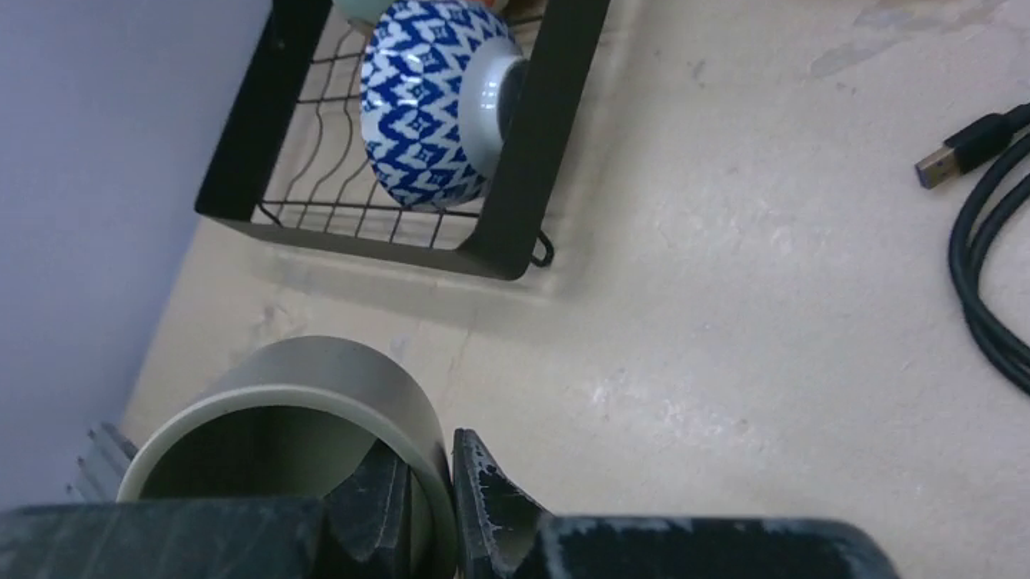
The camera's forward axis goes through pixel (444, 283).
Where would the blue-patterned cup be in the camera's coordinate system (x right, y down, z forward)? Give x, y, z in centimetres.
0.0, -10.1, 28.7
